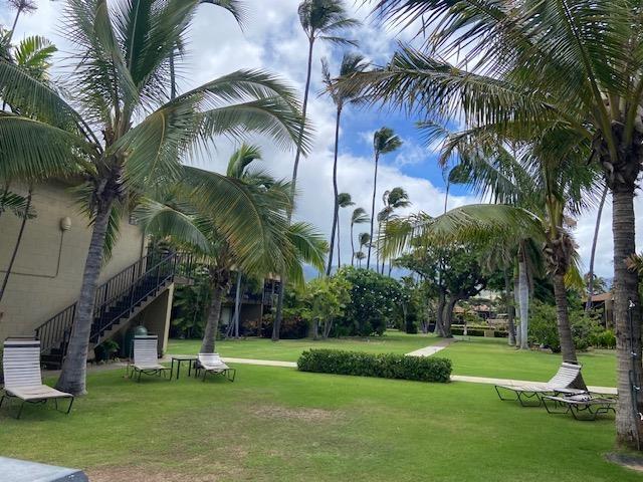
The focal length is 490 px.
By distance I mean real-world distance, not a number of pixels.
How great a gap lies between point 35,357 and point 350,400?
19.7 feet

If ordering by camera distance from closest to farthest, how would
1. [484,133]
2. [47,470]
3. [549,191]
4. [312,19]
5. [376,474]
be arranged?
[47,470]
[376,474]
[484,133]
[549,191]
[312,19]

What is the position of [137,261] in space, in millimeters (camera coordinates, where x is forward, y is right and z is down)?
(17250, -6449, 720)

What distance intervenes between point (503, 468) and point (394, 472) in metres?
1.43

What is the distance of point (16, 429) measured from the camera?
22.8 ft

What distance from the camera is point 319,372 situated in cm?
1523

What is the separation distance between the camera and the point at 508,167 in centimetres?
1211

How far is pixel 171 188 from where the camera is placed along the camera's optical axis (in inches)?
396

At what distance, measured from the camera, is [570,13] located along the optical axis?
5148 mm

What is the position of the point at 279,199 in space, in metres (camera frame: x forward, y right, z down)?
(11.51, -0.97, -0.97)

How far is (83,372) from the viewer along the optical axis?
967cm

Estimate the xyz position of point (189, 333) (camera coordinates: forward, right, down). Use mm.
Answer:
(31328, -8393, 5904)

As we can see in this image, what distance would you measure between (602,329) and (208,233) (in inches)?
1017

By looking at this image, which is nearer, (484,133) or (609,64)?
(609,64)

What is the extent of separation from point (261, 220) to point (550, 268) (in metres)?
7.09

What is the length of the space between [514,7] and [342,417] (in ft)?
22.1

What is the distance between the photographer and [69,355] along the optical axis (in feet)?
31.2

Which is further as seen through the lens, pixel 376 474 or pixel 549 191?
pixel 549 191

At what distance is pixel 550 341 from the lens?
27.9 m

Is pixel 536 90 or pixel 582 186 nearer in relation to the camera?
pixel 536 90

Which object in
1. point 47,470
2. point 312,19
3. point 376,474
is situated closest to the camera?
point 47,470

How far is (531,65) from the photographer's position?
6.06 meters

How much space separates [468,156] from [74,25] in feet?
26.3
